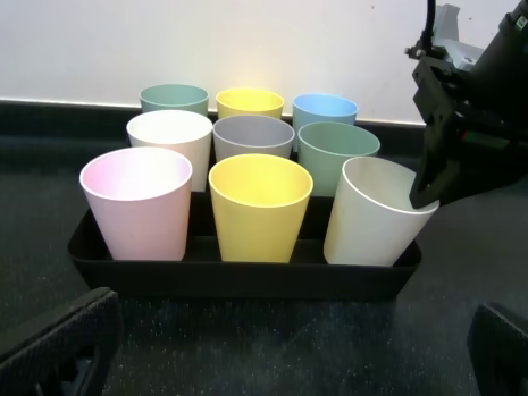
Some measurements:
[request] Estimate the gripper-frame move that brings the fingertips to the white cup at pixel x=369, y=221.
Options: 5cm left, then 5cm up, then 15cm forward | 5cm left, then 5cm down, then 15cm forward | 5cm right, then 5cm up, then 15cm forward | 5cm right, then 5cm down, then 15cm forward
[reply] 5cm right, then 5cm down, then 15cm forward
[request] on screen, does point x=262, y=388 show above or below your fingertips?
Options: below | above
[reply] below
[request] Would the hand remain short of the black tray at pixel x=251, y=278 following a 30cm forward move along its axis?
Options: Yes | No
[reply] No
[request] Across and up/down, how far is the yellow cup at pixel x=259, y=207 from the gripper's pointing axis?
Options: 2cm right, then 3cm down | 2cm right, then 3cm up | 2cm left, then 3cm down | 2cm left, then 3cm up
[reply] 2cm left, then 3cm down
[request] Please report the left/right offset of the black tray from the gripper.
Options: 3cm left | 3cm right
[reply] 3cm left
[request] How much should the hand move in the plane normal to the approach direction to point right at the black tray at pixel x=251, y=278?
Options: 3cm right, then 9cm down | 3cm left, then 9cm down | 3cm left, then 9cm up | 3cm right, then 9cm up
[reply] 3cm left, then 9cm down
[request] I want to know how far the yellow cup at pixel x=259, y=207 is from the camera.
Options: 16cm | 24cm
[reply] 24cm
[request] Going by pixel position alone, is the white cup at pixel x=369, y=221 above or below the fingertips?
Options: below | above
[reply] above
